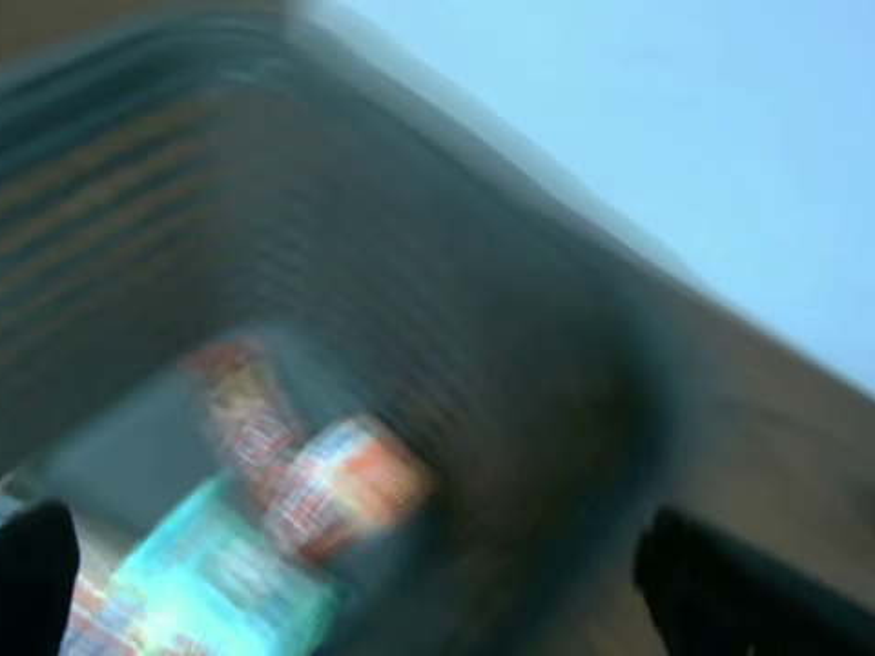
Question: What distance lies between the green packet at 219,600 and the tips of the gripper in cm?
Answer: 29.8 cm from the fingertips.

